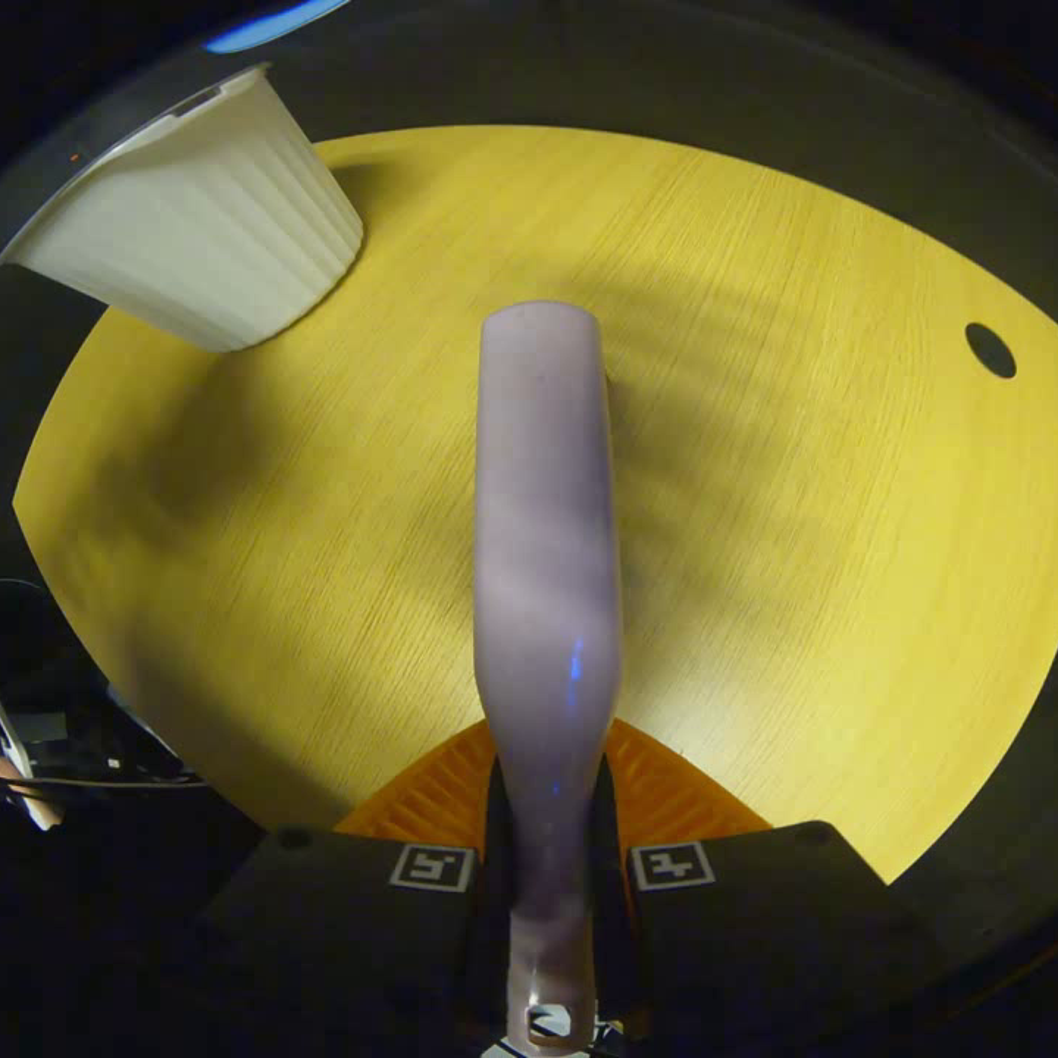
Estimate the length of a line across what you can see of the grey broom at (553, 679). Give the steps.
Actual span ≈ 3.0 cm
Edges: (475, 679), (619, 679)
Span in pixels = 619 - 475 = 144 px
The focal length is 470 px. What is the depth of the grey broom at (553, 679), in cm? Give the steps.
Distance from the camera = focal length · actual span / span in pixels = 470 · 3.0 / 144 = 9.8 cm
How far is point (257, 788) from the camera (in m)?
0.20
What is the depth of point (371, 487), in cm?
19.2
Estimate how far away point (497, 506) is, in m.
0.10
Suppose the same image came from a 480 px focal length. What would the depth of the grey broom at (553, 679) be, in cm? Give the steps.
Distance from the camera = focal length · actual span / span in pixels = 480 · 3.0 / 144 = 10.0 cm
